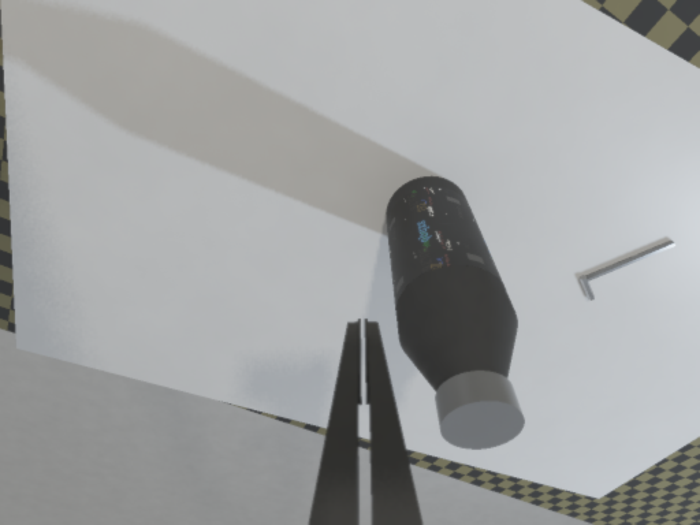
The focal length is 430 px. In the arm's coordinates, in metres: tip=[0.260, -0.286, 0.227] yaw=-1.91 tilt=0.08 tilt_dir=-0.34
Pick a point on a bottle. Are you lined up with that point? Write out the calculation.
Bottle: at (453, 312)
Spot straight below the gripper: (360, 135)
Error right in the picture ≈ 0.037 m
Error up in the picture ≈ -0.032 m
Picture right, in the arm's axes = (cos(yaw), sin(yaw)) = (cos(-1.91), sin(-1.91)) = (-0.333, -0.943)
Picture up, in the arm's axes = (-sin(yaw), cos(yaw)) = (0.943, -0.333)
Move = error right × picture right + error up × picture up = 0.037 × (-0.333, -0.943) + (-0.032) × (0.943, -0.333) = (-0.042, -0.024) m
Target = tip + move = (0.260, -0.286) + (-0.042, -0.024) = (0.218, -0.310) m
Length of the move = √((-0.042)² + (-0.024)²) = 0.048 m
Lined up (within 0.02 m)? 0.048 ≥ 0.02, so no
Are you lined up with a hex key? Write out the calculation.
Hex key: at (621, 264)
Spot straight below the gripper: (360, 135)
Error right in the picture ≈ 0.179 m
Error up in the picture ≈ -0.093 m
Picture right, in the arm's axes = (cos(yaw), sin(yaw)) = (cos(-1.91), sin(-1.91)) = (-0.333, -0.943)
Picture up, in the arm's axes = (-sin(yaw), cos(yaw)) = (0.943, -0.333)
Move = error right × picture right + error up × picture up = 0.179 × (-0.333, -0.943) + (-0.093) × (0.943, -0.333) = (-0.147, -0.138) m
Target = tip + move = (0.260, -0.286) + (-0.147, -0.138) = (0.113, -0.424) m
Length of the move = √((-0.147)² + (-0.138)²) = 0.202 m
Lined up (within 0.02 m)? 0.202 ≥ 0.02, so no
